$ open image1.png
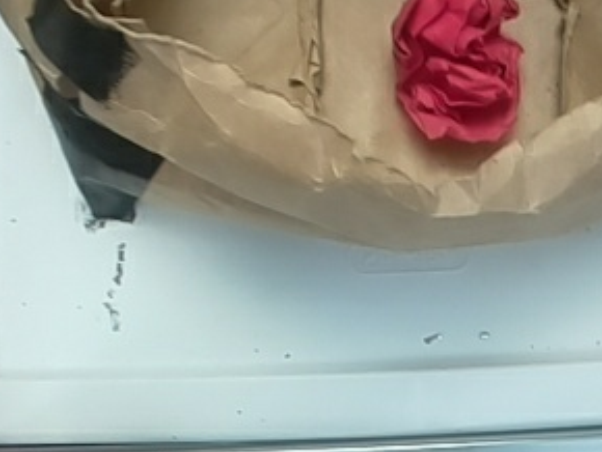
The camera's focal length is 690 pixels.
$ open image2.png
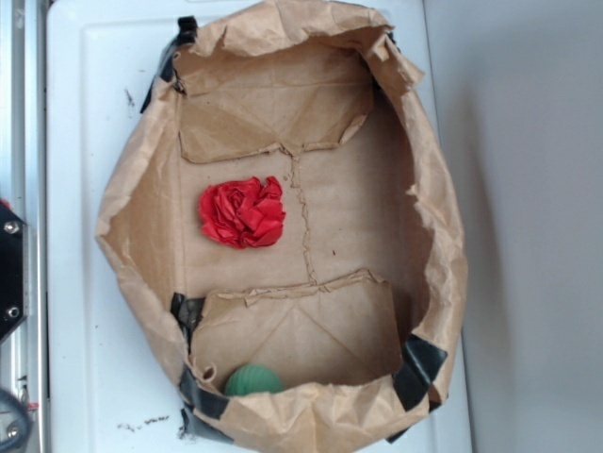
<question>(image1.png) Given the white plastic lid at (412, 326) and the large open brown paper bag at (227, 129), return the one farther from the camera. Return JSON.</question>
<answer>{"result": "white plastic lid"}</answer>
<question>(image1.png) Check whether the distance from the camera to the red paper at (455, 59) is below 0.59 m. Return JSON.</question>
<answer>{"result": true}</answer>
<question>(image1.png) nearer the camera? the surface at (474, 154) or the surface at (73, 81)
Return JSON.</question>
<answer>{"result": "surface at (73, 81)"}</answer>
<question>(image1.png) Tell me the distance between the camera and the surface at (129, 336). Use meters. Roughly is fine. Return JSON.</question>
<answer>{"result_m": 0.28}</answer>
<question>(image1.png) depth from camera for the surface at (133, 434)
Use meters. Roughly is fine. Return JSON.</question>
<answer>{"result_m": 0.28}</answer>
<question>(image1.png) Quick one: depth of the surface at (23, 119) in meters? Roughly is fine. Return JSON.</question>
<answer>{"result_m": 0.30}</answer>
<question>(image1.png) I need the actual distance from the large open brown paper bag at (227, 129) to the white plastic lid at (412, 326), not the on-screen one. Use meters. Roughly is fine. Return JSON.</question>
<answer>{"result_m": 0.14}</answer>
